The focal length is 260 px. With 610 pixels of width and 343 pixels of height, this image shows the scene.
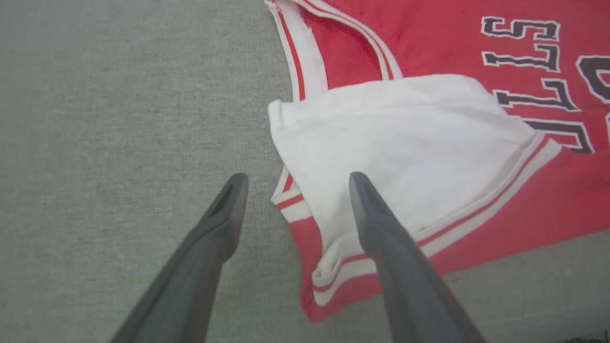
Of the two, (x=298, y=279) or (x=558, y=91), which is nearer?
(x=298, y=279)

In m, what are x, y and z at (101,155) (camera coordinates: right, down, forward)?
(-0.119, -0.009, 0.148)

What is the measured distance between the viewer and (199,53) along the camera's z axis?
0.173 meters

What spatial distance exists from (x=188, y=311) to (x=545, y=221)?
18.6cm

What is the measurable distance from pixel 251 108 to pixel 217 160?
1.51 inches

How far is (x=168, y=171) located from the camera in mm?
146

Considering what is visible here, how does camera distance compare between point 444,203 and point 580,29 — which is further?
point 580,29

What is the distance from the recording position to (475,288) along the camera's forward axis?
0.137 meters

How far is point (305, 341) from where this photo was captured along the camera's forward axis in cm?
12.6

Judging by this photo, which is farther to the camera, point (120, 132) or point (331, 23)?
point (331, 23)

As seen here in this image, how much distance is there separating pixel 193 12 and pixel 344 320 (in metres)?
0.229

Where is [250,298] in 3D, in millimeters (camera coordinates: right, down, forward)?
(-27, 64, 131)

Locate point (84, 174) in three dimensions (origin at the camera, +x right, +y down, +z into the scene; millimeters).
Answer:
(-126, 2, 144)

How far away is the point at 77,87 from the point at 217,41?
0.315 ft

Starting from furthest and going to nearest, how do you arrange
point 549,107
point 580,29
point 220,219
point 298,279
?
point 580,29 > point 549,107 > point 298,279 > point 220,219

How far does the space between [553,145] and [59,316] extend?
277 mm

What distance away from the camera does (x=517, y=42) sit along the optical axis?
0.182 metres

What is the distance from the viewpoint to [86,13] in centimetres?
18.9

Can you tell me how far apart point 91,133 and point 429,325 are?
192 millimetres

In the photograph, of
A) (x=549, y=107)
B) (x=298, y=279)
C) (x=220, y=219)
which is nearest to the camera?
(x=220, y=219)

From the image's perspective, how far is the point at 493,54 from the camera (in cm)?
17.7

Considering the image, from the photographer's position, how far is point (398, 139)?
14.2 cm

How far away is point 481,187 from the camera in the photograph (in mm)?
138
